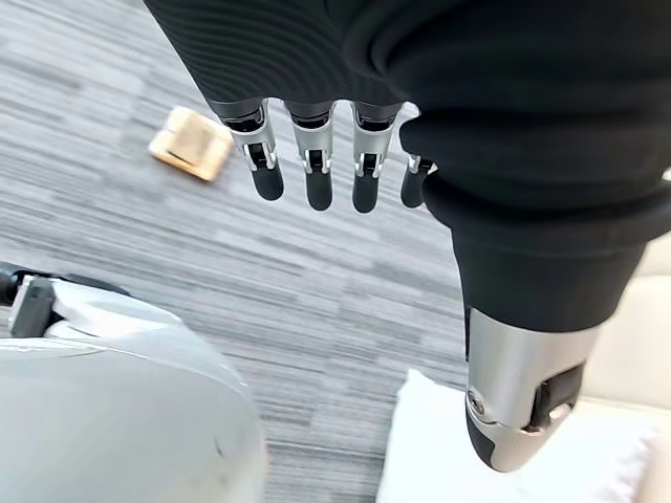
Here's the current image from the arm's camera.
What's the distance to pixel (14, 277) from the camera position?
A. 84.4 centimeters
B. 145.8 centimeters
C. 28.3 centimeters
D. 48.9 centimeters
D

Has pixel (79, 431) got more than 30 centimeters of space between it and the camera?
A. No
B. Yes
A

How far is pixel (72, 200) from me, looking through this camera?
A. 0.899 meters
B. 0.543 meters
B

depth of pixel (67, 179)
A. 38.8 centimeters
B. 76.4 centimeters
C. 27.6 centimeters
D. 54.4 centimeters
D

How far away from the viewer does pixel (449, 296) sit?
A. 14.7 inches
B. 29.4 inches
B

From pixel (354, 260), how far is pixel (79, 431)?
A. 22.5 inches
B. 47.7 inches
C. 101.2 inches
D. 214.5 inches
A

